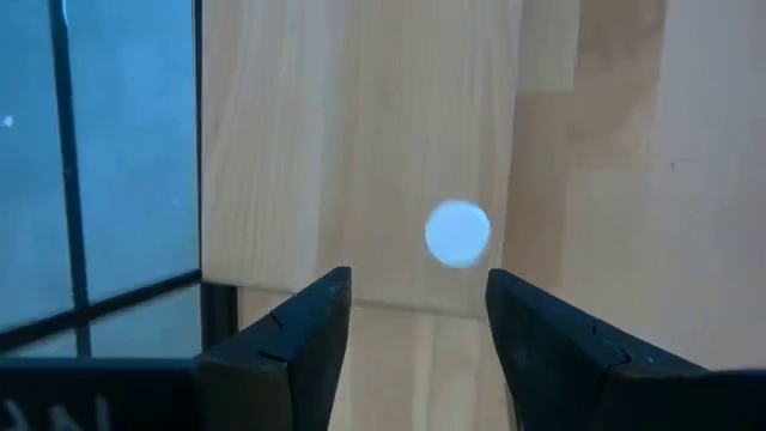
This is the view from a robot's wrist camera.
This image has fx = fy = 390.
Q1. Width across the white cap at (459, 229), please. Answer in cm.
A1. 2.6

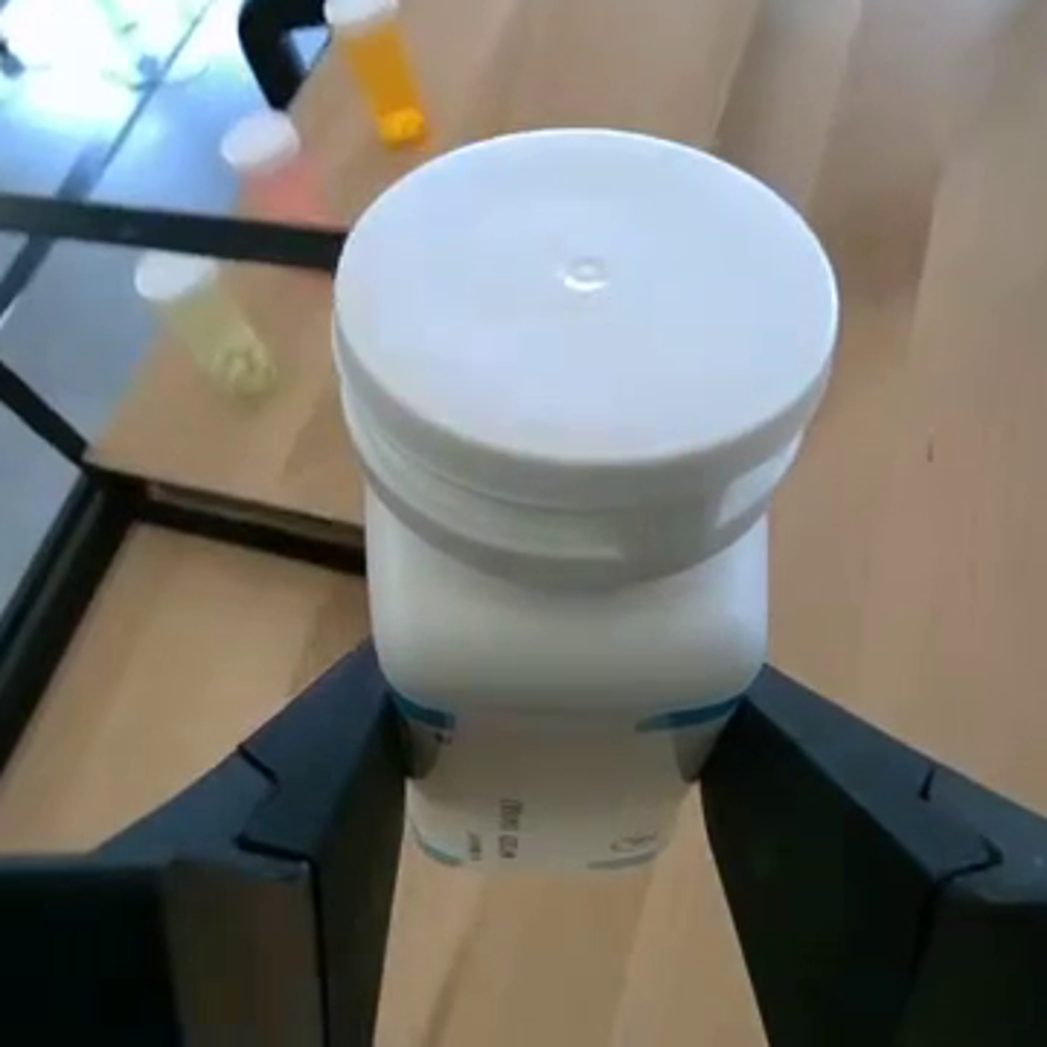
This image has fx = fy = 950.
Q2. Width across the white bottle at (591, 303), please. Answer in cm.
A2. 3.3

